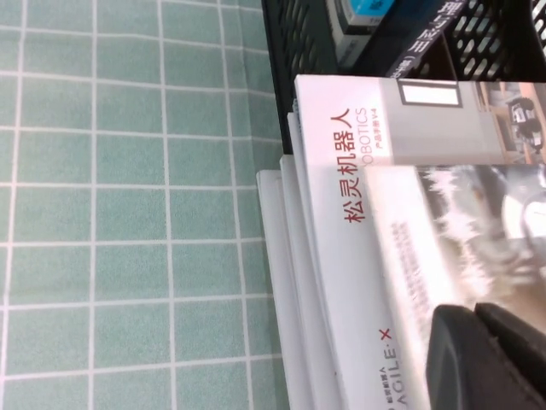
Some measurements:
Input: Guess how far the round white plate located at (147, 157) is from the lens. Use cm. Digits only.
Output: not in this picture
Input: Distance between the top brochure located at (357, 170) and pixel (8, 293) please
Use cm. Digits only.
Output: 22.5
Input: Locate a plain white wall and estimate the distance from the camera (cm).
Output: not found
